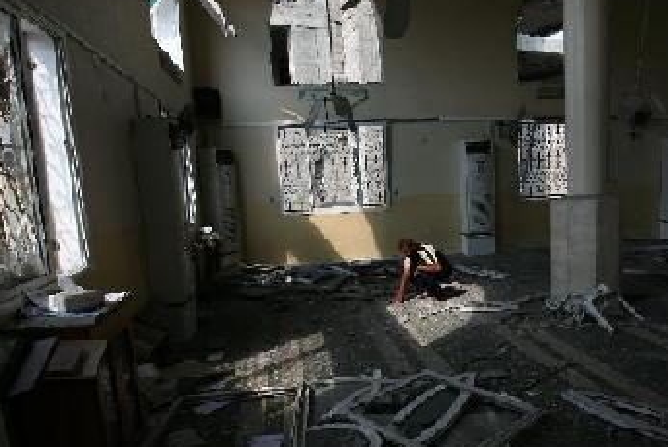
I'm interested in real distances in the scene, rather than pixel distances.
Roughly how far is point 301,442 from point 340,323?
2.84 m

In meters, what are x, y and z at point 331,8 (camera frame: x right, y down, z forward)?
(0.01, -4.57, 12.79)

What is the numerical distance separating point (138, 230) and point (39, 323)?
8.45 ft

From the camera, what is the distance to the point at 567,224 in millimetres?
5971

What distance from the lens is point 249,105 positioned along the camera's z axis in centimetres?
1070

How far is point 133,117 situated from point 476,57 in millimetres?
7381

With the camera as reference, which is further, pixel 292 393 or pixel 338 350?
pixel 338 350

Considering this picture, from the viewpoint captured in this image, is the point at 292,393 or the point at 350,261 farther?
the point at 350,261

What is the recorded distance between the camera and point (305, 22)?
12345 millimetres

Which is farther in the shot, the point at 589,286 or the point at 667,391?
the point at 589,286

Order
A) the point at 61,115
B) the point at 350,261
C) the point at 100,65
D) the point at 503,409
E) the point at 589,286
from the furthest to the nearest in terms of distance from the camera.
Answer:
the point at 350,261 → the point at 589,286 → the point at 100,65 → the point at 61,115 → the point at 503,409

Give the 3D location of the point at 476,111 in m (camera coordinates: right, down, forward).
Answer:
(2.80, -2.16, 11.02)

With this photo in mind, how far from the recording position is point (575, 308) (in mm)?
5520

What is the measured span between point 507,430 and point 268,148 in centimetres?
835

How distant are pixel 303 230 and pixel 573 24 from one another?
6.20m

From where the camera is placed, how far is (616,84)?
11675 mm

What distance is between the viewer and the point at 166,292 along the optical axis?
562 cm

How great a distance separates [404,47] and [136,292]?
7.48 metres

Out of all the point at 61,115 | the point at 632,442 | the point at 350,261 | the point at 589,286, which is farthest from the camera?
the point at 350,261

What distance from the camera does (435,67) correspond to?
11.0m

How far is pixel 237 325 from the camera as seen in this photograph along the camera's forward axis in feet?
20.4

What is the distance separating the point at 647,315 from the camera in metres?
5.42

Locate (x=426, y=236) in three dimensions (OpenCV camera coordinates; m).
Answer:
(1.83, 0.26, 11.06)
